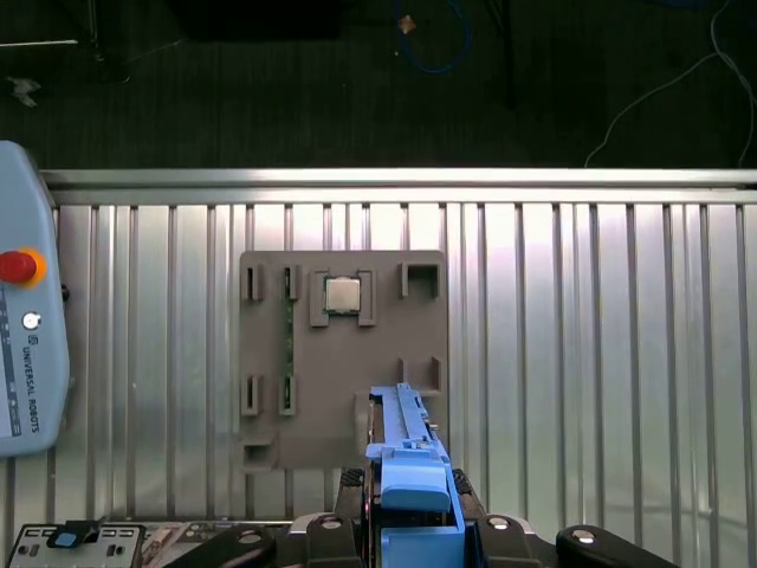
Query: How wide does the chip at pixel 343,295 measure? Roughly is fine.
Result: 3 centimeters
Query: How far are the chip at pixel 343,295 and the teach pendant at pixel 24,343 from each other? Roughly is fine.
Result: 30 centimeters
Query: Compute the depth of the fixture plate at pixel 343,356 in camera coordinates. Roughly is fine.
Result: 47 centimeters
